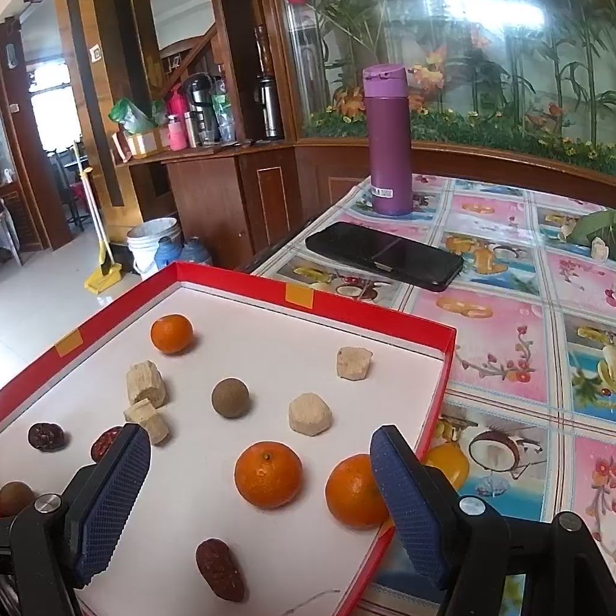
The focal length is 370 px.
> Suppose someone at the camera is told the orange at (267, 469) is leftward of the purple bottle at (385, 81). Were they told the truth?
yes
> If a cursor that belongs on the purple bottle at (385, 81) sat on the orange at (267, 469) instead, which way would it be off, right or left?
left
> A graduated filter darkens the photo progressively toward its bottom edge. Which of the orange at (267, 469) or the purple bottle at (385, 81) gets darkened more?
the orange
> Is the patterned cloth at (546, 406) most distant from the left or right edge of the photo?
left
